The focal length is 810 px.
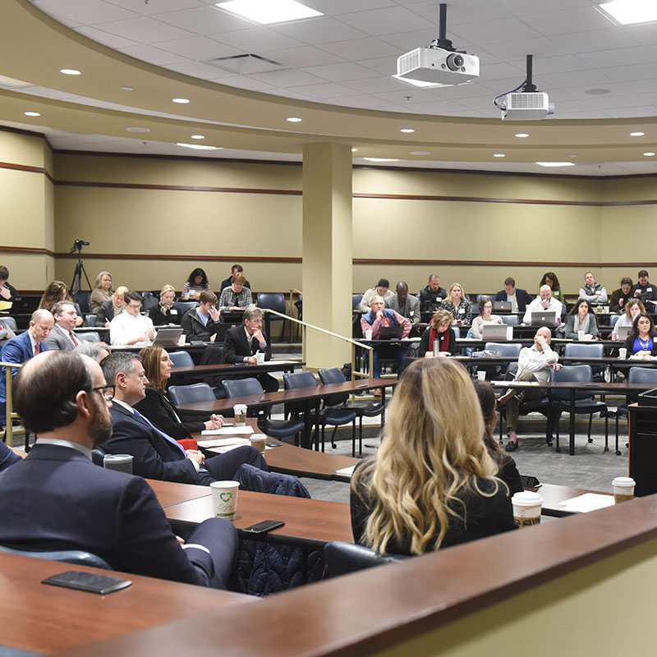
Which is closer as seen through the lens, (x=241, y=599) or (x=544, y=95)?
(x=241, y=599)

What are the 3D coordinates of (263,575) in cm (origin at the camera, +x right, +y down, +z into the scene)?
(-24, 92, 299)

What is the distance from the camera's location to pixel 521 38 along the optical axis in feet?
22.2

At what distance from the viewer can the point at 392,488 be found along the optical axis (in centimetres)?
211

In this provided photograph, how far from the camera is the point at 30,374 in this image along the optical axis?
7.18ft

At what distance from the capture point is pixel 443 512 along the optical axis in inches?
80.4

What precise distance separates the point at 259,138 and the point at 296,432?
5381 mm

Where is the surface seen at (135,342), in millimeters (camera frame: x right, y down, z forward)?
(-2109, 157, 8789)

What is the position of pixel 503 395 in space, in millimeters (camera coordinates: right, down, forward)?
(1918, 736, 8859)

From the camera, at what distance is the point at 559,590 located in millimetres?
1269

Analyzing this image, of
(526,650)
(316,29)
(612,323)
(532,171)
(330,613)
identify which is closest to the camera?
(330,613)

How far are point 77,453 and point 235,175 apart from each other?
1264 cm

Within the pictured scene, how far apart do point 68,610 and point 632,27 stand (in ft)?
21.1

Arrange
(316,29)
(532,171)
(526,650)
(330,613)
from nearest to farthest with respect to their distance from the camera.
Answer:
1. (330,613)
2. (526,650)
3. (316,29)
4. (532,171)

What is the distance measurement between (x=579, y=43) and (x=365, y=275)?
27.8 ft

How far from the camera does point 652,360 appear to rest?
8.59 metres

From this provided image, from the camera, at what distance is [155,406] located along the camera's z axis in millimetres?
4582

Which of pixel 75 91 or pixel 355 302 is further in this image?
pixel 355 302

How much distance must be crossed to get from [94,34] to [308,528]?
17.6ft

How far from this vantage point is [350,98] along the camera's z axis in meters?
9.02

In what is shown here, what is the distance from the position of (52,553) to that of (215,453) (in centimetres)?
249

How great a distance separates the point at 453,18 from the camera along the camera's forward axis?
6.27 metres

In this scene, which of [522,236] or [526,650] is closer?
[526,650]
